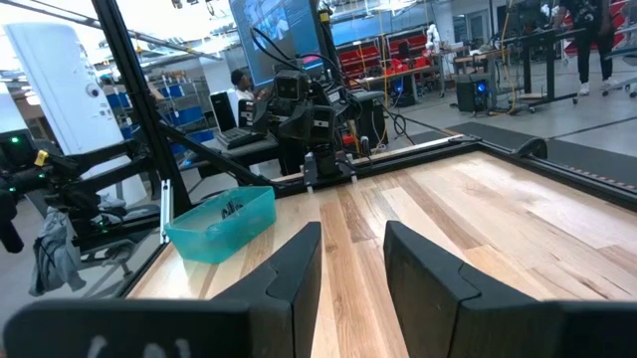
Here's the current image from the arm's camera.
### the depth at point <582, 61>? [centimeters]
About 360.3 cm from the camera.

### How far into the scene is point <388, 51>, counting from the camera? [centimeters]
I'd say 439.1 cm.

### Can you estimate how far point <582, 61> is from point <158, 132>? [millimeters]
Somewhere around 4598 mm.

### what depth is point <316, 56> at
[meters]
0.945 m or so.

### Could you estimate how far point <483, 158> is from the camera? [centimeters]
Somewhere near 71.0 cm.

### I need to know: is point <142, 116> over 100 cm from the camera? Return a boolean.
False

